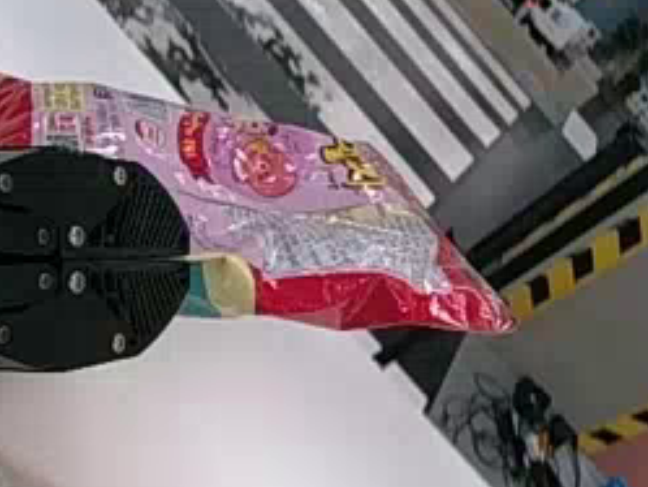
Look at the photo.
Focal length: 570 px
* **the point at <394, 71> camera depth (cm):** 341
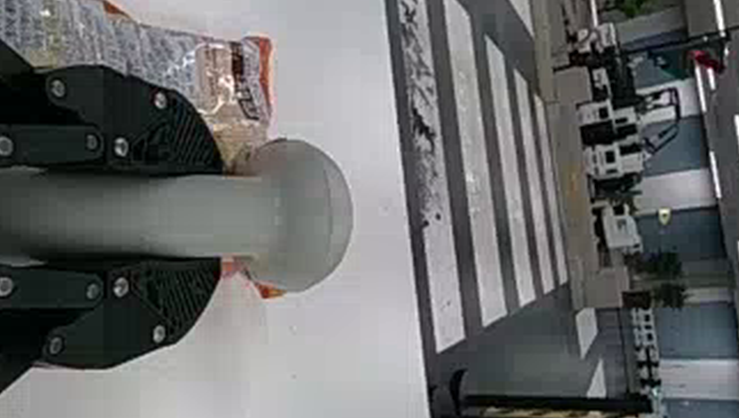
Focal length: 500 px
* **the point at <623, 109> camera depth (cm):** 901
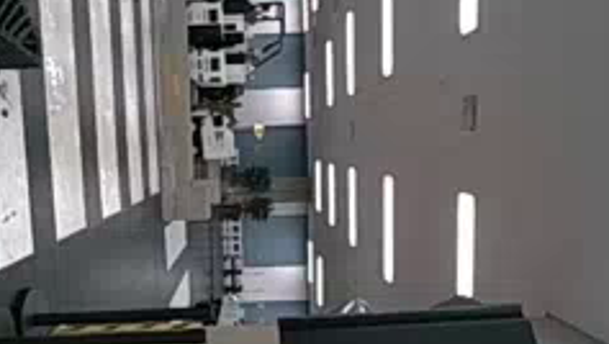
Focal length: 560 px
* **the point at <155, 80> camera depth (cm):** 636
